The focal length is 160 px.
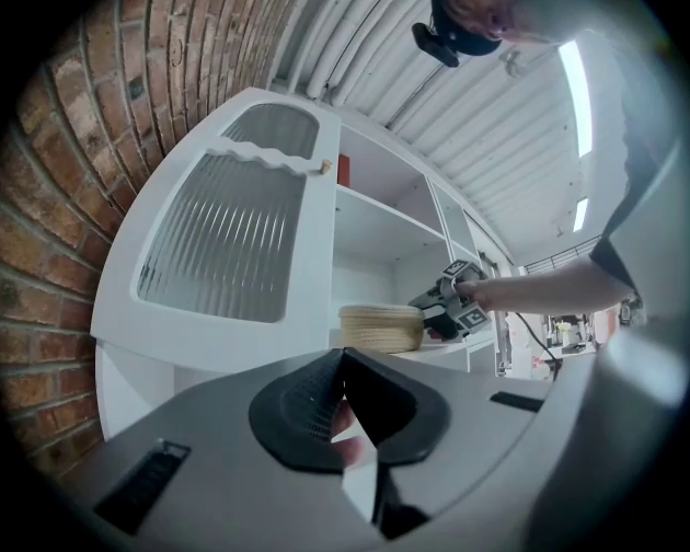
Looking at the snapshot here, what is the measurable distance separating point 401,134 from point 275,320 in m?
1.769

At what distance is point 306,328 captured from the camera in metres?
0.188

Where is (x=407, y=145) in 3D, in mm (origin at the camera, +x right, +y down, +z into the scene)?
(587, -1215, 1238)

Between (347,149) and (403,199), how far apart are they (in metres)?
0.325

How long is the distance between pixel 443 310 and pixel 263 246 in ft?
1.282

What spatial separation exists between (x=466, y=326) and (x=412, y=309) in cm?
11.8

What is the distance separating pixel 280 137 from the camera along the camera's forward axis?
0.264m

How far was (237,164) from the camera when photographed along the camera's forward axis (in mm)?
212

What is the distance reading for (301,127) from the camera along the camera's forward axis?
30.3cm

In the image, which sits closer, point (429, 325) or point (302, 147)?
point (302, 147)

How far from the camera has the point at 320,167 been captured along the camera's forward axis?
0.274 m

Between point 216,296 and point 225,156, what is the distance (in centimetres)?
22.9

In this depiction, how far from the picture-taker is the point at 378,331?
31.3 centimetres

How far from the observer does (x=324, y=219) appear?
9.63 inches

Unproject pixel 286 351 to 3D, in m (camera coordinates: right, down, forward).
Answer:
(-0.065, 0.084, 0.170)

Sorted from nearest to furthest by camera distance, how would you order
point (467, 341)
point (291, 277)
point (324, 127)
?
1. point (291, 277)
2. point (324, 127)
3. point (467, 341)

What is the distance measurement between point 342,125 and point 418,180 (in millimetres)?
372

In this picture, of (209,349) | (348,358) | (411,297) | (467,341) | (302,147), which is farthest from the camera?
(411,297)

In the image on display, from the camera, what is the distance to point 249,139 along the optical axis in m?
0.236

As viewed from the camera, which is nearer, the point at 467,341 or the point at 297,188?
the point at 297,188

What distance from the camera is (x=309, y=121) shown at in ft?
1.090

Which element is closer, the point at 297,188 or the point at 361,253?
the point at 297,188

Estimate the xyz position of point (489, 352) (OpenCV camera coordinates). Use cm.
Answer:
(55.4, 29.6, 48.7)
